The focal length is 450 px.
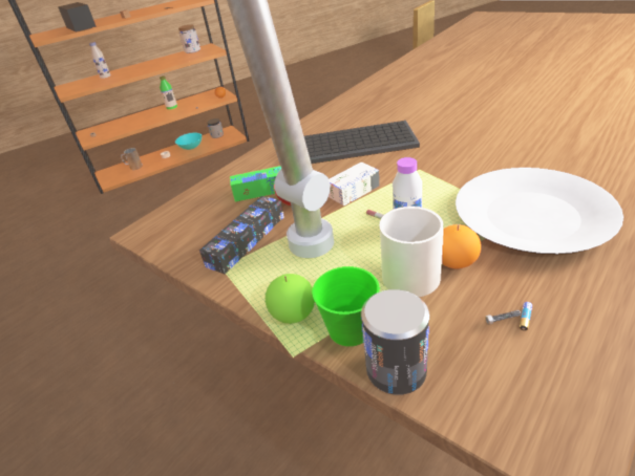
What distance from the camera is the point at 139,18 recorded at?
6.699 ft

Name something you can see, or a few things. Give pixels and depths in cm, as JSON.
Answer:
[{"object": "can", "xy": [396, 341], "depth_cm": 48.4}, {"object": "mug", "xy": [411, 258], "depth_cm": 62.4}, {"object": "keyboard", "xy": [360, 142], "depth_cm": 104.9}, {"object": "cup", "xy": [344, 298], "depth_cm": 64.4}]

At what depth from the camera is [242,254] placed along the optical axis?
789 millimetres

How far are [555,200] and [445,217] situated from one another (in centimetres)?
19.1

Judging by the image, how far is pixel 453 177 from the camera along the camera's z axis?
912 millimetres

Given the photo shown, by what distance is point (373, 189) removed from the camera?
912mm

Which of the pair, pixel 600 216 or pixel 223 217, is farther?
pixel 223 217

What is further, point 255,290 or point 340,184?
point 340,184

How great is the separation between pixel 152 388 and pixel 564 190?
1190 mm

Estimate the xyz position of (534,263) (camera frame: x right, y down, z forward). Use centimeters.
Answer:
(32.7, 3.8, 69.6)

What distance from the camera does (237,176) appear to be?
3.076 feet

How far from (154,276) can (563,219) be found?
144.8cm

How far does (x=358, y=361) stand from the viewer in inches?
23.34

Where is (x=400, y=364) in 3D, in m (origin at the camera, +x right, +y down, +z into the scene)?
(0.091, 0.140, 0.507)

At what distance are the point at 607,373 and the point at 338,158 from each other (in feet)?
2.158

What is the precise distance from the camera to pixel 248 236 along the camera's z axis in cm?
78.9

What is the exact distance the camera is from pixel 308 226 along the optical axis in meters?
0.742
